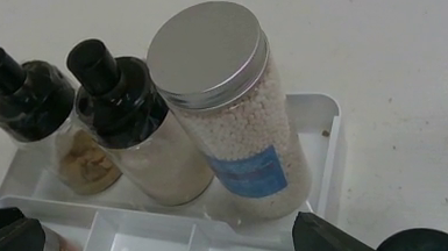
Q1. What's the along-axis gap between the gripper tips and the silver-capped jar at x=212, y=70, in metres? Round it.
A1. 0.08 m

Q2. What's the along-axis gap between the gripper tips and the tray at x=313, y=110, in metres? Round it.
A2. 0.16 m

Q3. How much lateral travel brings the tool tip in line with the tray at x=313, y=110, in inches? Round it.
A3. 4 in right

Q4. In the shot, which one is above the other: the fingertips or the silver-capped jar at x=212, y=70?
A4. the silver-capped jar at x=212, y=70

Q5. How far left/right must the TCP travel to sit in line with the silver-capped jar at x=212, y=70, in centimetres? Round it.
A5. 2 cm right

